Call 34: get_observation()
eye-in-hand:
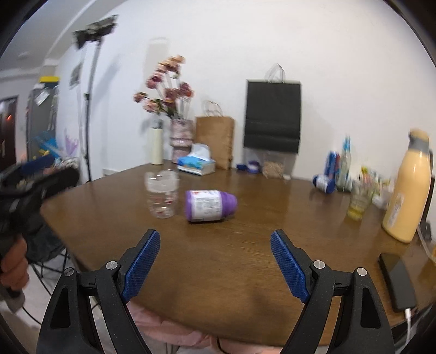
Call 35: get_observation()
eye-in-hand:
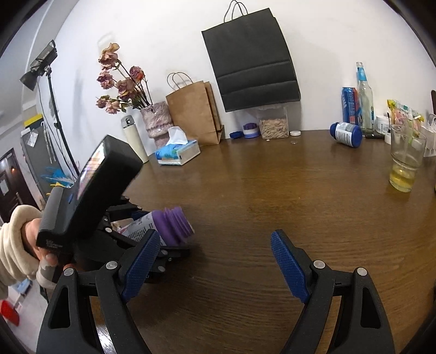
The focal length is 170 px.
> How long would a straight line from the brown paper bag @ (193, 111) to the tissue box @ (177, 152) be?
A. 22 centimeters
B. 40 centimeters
A. 22 centimeters
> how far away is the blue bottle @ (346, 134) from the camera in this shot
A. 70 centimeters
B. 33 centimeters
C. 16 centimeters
B. 33 centimeters
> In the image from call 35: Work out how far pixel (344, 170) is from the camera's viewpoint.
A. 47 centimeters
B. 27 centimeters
B. 27 centimeters
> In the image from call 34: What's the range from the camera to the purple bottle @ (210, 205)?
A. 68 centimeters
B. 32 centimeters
B. 32 centimeters
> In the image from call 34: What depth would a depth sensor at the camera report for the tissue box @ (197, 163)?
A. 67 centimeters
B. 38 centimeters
A. 67 centimeters
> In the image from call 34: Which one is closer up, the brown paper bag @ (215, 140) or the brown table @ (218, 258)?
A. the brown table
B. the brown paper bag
A. the brown table
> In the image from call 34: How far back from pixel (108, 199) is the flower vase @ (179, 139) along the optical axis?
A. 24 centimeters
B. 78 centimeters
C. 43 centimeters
C. 43 centimeters
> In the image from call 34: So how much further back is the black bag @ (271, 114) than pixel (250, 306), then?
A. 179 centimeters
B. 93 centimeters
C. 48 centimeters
C. 48 centimeters
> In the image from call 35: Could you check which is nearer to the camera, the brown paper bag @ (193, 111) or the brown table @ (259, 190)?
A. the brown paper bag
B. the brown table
B. the brown table
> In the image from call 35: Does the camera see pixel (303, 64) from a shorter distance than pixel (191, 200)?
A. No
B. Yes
A. No
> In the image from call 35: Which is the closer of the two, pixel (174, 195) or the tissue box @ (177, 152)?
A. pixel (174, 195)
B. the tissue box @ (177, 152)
A. pixel (174, 195)
